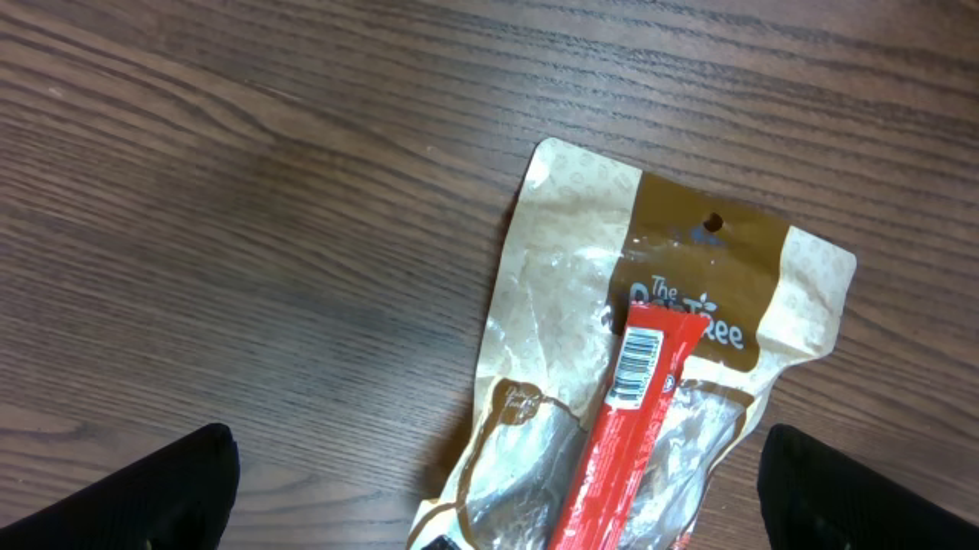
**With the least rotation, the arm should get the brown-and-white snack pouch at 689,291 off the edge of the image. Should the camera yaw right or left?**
left

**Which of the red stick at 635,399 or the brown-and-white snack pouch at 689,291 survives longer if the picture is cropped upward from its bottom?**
the brown-and-white snack pouch

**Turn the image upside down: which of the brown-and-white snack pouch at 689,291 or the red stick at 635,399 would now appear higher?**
the red stick

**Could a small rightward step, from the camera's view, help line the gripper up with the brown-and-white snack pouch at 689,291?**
yes

